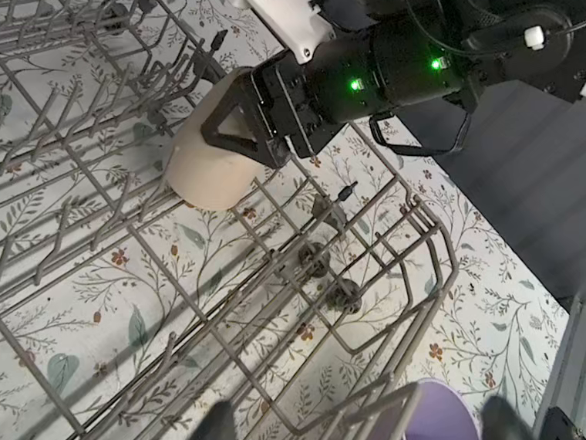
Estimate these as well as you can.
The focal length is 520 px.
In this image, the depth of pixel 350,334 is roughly 54.7 centimetres.
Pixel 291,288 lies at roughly 54.0 centimetres from the camera.
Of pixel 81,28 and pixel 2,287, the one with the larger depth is pixel 81,28.
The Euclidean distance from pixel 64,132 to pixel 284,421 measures 31.5 centimetres.
